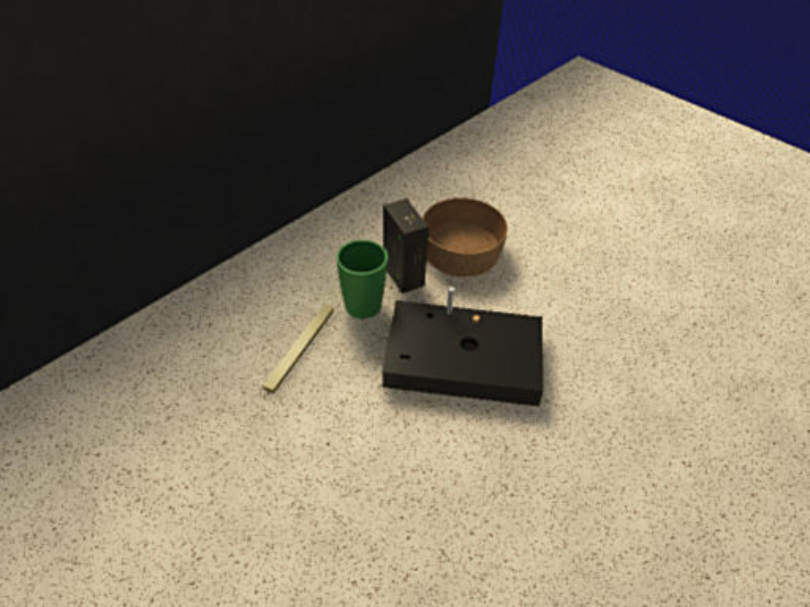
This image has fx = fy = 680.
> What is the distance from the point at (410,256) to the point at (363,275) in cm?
7.6
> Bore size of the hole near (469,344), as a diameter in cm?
2.1
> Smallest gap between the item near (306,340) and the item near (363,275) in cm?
1.2
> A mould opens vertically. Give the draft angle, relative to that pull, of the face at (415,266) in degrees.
0
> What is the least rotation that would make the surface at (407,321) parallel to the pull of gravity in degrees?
90
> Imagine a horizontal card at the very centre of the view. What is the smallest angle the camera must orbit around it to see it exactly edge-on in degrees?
47
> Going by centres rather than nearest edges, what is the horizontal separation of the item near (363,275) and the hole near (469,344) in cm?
14.5
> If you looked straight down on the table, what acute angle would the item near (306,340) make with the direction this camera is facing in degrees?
23
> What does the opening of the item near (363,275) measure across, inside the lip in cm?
5.3
